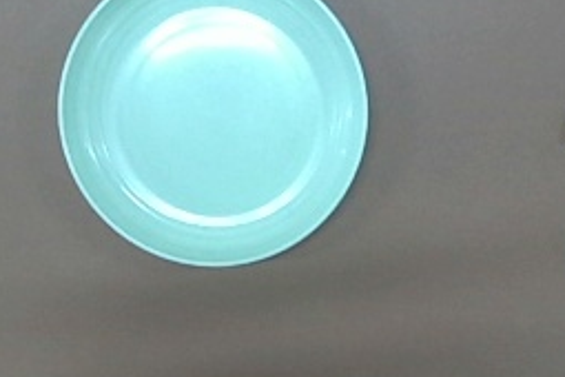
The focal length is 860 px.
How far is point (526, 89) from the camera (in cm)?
57.1
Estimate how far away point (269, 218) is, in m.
0.57
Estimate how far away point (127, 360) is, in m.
0.60
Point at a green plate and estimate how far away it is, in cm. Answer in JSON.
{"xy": [213, 94], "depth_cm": 56.7}
